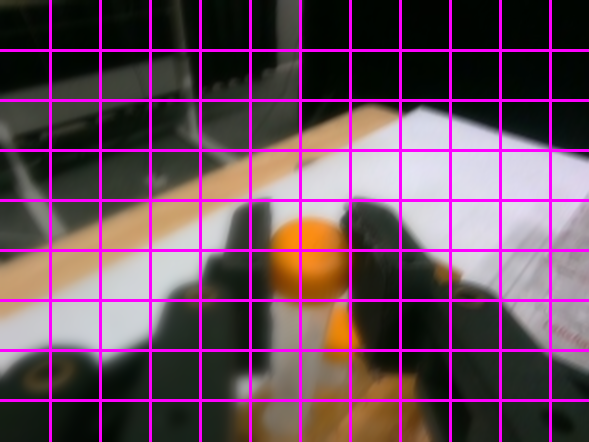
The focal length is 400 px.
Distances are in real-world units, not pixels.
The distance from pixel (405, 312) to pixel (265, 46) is 2687 millimetres.
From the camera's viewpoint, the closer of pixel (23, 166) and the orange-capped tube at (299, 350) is the orange-capped tube at (299, 350).
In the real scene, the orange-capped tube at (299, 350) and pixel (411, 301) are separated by 42 millimetres, point to point.
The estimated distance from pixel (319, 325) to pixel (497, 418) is 53 millimetres.
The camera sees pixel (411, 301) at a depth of 74 millimetres.
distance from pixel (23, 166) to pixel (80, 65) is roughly 597 millimetres
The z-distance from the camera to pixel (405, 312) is 75 millimetres.
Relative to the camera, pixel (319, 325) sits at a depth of 99 millimetres.
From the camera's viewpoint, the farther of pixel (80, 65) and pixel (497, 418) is pixel (80, 65).
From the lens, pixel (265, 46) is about 2512 millimetres away.
